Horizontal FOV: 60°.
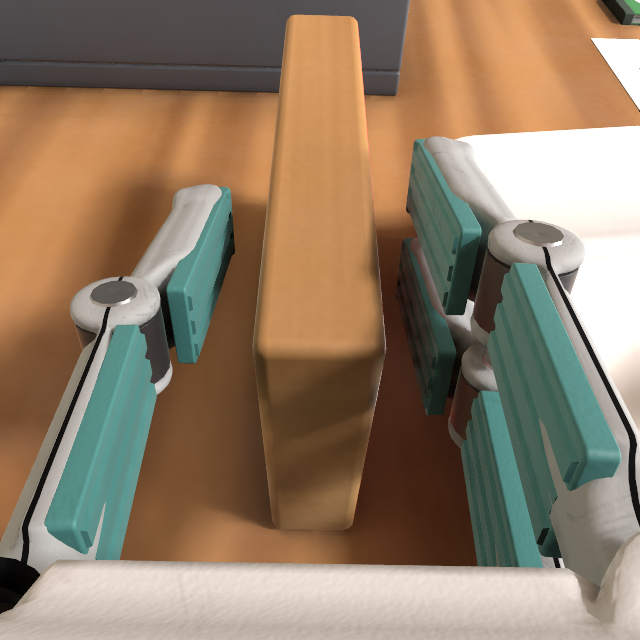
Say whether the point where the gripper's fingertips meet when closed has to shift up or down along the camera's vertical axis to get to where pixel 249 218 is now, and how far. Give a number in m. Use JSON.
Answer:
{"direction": "up", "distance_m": 0.031}

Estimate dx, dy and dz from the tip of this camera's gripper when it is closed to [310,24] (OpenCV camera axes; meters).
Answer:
(-0.003, -0.080, 0.050)

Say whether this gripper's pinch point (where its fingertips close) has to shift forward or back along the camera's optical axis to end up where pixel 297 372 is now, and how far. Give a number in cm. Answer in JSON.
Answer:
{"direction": "back", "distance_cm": 2.9}

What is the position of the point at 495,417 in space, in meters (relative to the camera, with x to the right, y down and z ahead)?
(0.029, 0.016, 0.094)

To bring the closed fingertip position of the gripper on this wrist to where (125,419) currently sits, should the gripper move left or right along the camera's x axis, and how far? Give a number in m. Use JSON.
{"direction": "left", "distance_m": 0.027}

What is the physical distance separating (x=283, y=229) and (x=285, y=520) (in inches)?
3.40

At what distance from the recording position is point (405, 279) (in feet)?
0.470

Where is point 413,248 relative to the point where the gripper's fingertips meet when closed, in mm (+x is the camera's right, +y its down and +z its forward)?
(24, -3, 11)

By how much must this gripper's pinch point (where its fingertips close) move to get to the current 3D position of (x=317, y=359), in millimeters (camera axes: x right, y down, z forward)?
(0, 22, -32)

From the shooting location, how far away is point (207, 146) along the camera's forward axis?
29.1cm

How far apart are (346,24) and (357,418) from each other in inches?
5.24

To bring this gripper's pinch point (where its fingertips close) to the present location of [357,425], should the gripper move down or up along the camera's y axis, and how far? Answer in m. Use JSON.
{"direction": "down", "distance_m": 0.037}

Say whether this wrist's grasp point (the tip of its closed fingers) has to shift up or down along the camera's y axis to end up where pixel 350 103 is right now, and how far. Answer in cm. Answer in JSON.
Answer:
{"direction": "up", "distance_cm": 4.3}

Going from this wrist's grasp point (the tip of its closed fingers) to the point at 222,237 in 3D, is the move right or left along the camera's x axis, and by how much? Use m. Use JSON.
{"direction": "left", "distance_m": 0.023}

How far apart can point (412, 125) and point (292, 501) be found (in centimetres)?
23.2

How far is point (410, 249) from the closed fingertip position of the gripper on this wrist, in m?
0.026

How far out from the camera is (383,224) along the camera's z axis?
25.5cm

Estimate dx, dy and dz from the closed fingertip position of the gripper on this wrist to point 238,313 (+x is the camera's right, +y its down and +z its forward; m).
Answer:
(-0.031, 0.013, 0.089)

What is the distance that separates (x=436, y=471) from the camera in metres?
0.178

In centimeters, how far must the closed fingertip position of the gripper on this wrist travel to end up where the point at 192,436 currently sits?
8.7
